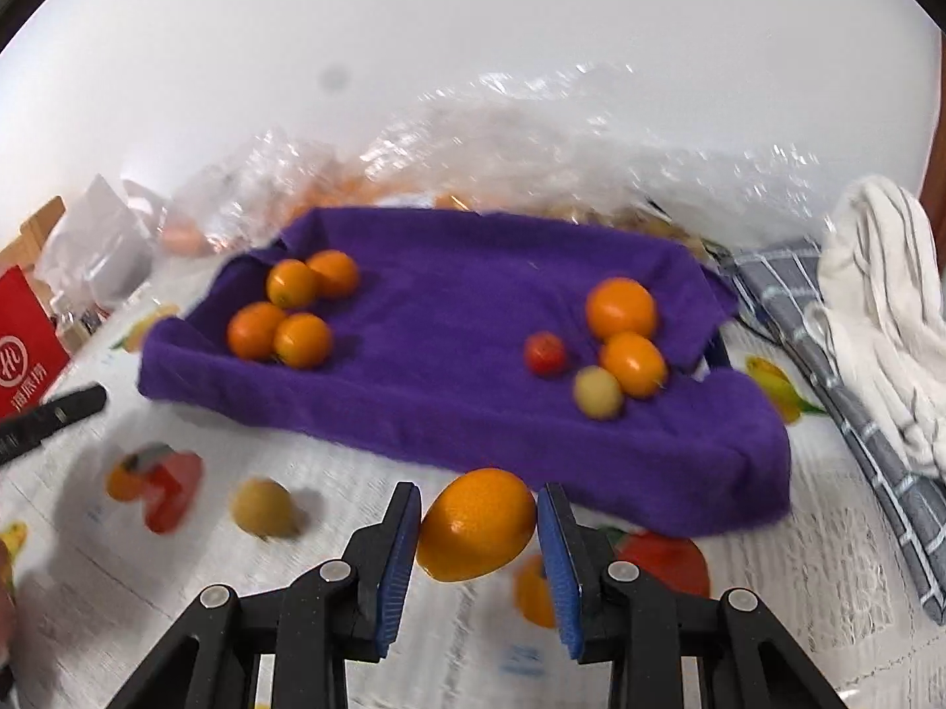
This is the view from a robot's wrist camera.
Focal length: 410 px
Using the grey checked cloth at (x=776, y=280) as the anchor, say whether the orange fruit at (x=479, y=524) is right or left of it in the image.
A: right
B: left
B: left
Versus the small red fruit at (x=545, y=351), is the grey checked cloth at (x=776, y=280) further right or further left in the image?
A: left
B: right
B: right
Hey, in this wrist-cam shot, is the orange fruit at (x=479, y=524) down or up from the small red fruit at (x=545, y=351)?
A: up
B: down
B: down
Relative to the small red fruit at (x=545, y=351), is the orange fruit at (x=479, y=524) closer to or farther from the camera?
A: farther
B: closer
B: closer
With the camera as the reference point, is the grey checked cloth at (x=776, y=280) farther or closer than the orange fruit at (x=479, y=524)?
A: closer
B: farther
B: farther
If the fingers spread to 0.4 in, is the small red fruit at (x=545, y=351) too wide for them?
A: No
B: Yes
B: Yes
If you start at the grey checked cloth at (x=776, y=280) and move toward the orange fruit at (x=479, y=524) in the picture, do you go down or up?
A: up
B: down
B: down
